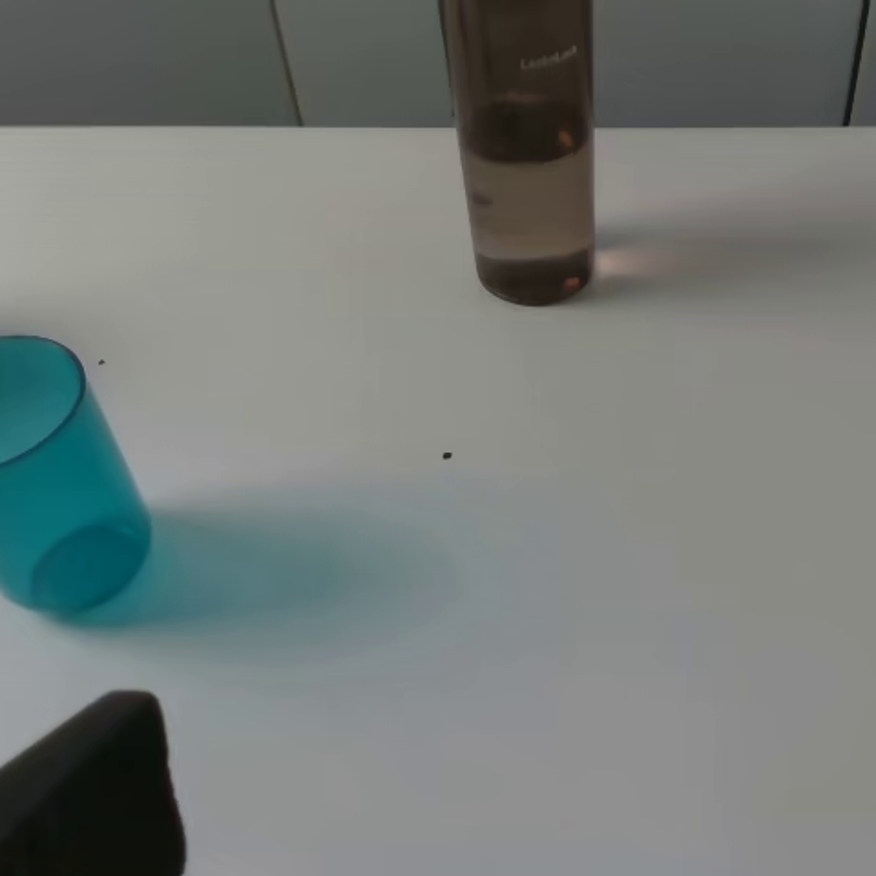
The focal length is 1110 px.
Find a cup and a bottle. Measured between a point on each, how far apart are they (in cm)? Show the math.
Cup: at (61, 519), depth: about 39.0 cm
Bottle: at (519, 53), depth: about 46.7 cm
Gap in the image plane: about 24.5 cm
Depth gap = 46.7 - 39.0 = 7.7 cm
Total distance = sqrt(gap in the image plane^2 + depth gap^2) = sqrt(24.5^2 + 7.7^2) = 25.7 cm
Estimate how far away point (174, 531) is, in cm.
45.8
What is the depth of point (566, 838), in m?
0.37
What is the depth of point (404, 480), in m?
0.47
